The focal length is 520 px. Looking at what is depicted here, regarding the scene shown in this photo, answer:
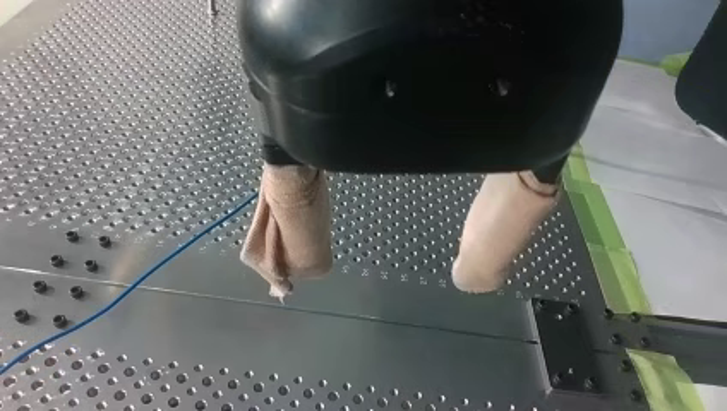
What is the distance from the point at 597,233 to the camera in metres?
0.631

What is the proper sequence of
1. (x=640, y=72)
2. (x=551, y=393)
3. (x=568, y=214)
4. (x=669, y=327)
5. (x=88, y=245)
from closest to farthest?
(x=551, y=393), (x=88, y=245), (x=669, y=327), (x=568, y=214), (x=640, y=72)

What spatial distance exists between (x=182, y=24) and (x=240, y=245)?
1.527 feet

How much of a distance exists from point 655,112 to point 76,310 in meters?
0.916

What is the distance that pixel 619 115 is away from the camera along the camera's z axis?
86.8cm

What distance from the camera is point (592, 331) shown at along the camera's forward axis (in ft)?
1.693

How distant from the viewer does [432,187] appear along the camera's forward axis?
25.19 inches

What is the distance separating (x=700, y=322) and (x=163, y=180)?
59.9 centimetres

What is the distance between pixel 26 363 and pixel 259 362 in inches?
6.94

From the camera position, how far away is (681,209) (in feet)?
2.317

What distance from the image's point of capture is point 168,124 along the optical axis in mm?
641

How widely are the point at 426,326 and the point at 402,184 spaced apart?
0.675ft

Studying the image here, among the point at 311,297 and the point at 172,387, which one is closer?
the point at 172,387

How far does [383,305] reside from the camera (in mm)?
497

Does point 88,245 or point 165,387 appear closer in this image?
point 165,387

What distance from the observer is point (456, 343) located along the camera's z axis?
1.579 feet

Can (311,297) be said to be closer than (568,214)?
Yes

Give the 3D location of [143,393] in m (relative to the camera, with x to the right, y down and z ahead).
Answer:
(-0.174, 0.132, 0.402)

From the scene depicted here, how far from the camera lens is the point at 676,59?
1.056 metres

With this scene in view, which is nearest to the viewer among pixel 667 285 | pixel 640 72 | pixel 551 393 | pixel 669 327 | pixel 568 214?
pixel 551 393

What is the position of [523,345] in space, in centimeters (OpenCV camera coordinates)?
(14.5, 11.7, 49.2)

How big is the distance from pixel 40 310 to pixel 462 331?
0.367m

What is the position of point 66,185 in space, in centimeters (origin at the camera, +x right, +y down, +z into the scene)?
(-31.3, -3.7, 53.9)
